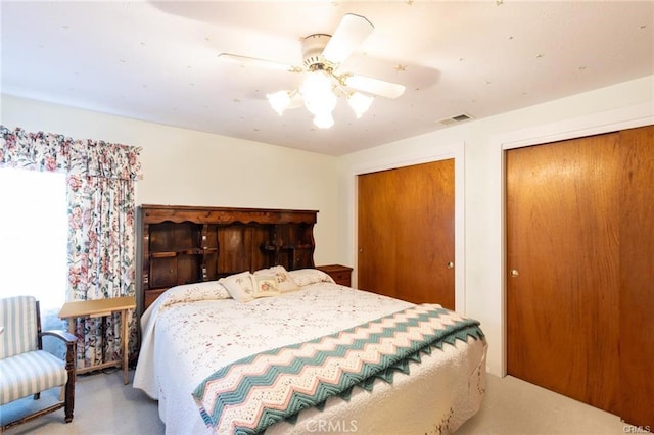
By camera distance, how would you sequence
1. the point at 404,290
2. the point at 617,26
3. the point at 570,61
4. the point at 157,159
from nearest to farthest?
the point at 617,26, the point at 570,61, the point at 157,159, the point at 404,290

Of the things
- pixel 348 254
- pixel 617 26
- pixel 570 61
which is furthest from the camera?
pixel 348 254

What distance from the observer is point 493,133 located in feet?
9.43

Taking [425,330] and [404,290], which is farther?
[404,290]

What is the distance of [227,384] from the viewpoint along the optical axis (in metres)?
1.31

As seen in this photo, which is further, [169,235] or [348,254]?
[348,254]

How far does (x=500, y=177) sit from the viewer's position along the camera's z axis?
9.23ft

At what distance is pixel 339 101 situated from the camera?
253cm

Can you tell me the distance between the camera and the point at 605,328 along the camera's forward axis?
231cm

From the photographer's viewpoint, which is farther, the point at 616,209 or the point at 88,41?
the point at 616,209

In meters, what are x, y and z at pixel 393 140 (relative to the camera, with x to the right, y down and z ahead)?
(0.84, -0.97, 3.75)

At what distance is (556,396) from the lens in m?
2.50

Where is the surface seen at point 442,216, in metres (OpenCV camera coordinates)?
(1.29, -0.01, 3.32)

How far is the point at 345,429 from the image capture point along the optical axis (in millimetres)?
1298

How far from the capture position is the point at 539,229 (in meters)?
2.67

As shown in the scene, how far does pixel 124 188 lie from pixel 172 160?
542 mm

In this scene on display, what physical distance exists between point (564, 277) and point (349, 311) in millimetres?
1838

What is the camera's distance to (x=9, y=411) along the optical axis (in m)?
2.15

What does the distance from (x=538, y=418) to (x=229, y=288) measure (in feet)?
8.90

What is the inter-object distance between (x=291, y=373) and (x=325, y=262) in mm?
3055

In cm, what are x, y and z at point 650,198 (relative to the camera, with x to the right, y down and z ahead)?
(229, -13, 212)

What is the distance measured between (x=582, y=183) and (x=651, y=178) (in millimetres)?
383

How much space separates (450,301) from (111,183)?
143 inches
